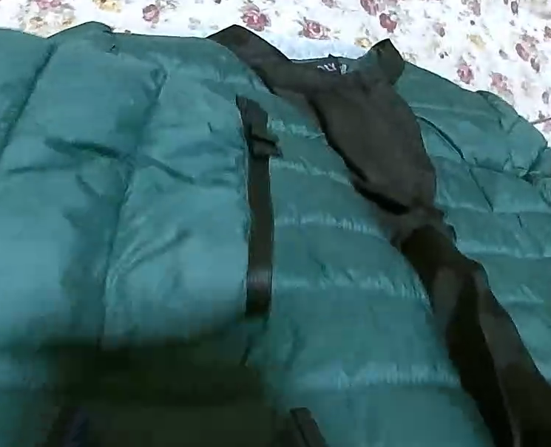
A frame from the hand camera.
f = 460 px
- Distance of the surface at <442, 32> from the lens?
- 483 mm.
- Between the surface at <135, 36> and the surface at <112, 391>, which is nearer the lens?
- The surface at <112, 391>.
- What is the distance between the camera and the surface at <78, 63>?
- 179 mm.
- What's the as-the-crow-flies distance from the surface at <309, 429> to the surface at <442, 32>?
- 511 mm.
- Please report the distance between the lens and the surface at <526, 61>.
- 533 mm.
